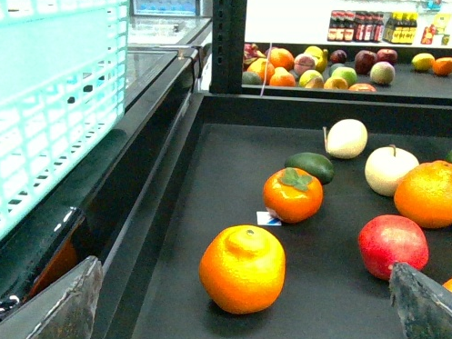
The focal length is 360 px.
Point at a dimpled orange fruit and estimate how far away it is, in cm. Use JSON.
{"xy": [242, 269], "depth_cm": 38.3}
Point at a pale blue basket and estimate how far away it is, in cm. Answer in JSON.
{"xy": [14, 110], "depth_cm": 23.5}
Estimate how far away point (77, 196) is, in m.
0.309
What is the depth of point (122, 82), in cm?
43.1
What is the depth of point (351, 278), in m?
0.469
